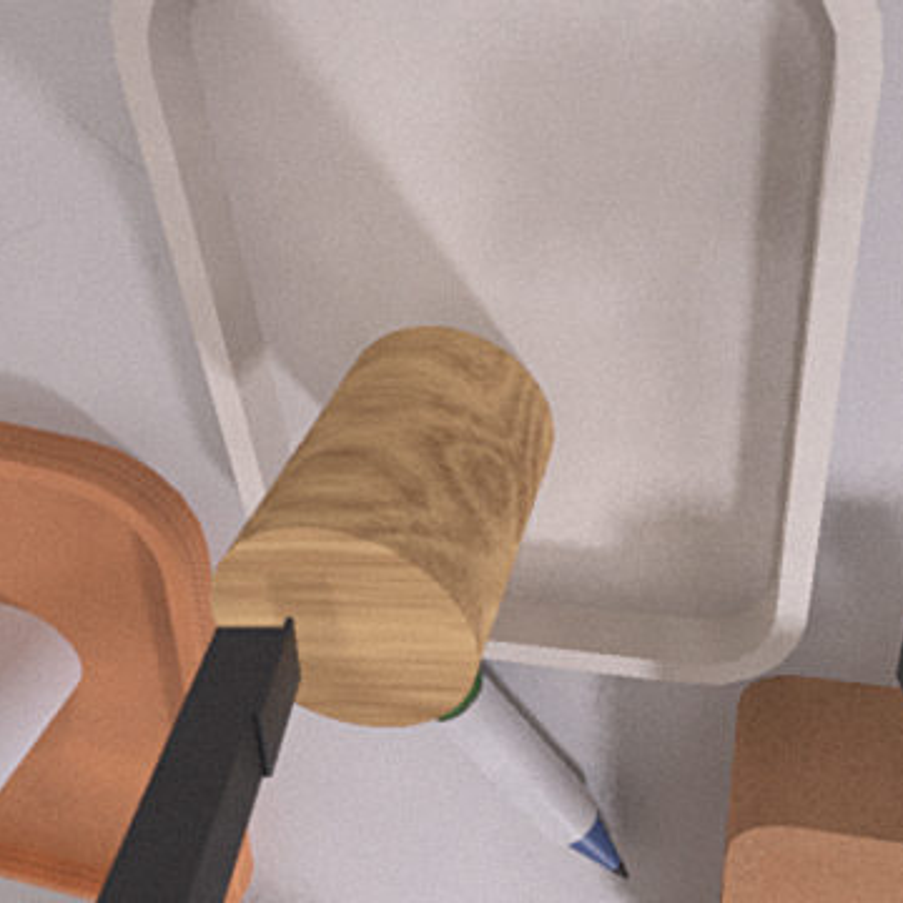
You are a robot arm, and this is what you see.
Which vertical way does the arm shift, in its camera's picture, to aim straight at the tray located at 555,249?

up

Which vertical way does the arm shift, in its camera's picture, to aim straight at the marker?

down

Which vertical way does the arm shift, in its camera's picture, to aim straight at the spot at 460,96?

up

